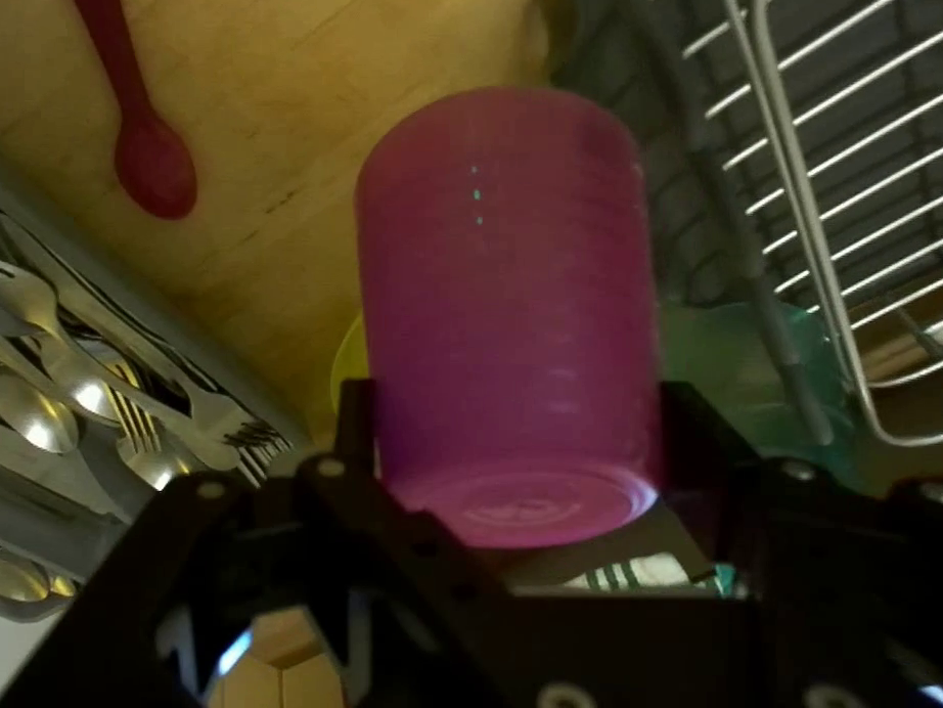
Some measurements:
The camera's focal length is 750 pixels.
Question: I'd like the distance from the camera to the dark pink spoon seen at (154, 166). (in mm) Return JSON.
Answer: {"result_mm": 328}

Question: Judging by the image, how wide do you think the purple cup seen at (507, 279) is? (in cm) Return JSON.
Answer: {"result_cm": 6.1}

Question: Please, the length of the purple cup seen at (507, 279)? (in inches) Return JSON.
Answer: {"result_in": 3.8}

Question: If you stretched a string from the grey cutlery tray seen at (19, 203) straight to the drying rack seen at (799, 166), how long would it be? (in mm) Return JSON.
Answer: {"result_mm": 276}

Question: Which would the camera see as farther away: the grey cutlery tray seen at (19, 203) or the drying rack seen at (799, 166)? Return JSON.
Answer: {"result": "grey cutlery tray"}

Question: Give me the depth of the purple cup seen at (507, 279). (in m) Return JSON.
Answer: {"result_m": 0.142}

